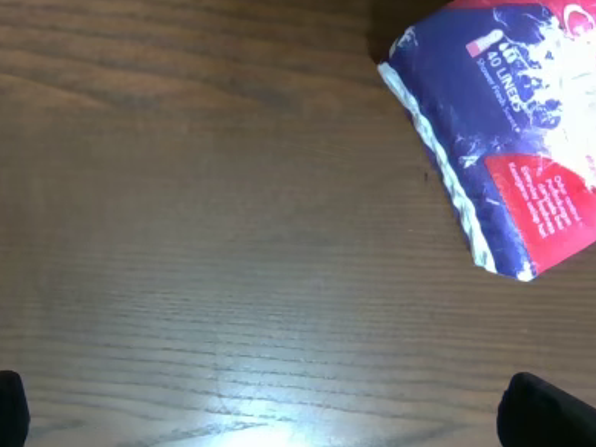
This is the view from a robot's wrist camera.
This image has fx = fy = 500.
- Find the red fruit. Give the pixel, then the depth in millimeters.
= not in view
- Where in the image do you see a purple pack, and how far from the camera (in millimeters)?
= [564, 94], 218 mm
